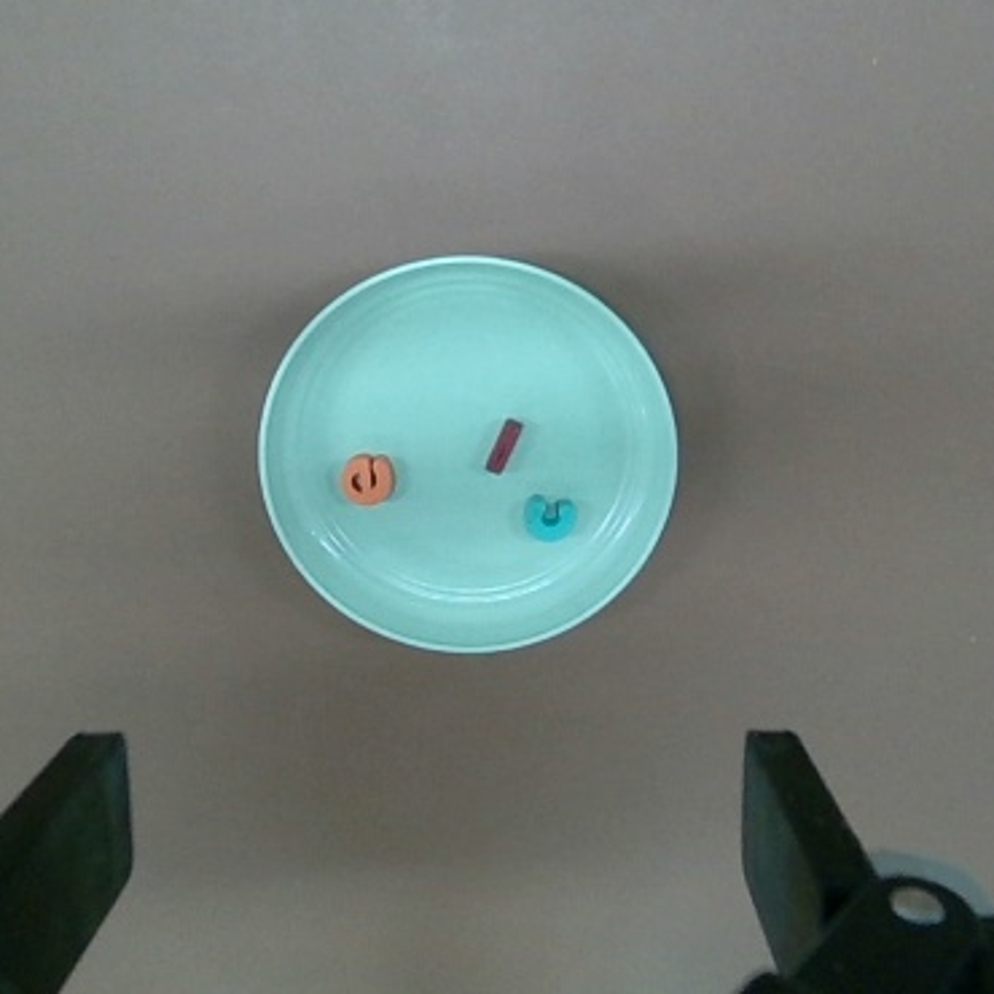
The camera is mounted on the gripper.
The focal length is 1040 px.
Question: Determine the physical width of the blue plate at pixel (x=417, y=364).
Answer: 19.7 cm

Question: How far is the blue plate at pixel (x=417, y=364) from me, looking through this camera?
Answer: 50.2 cm

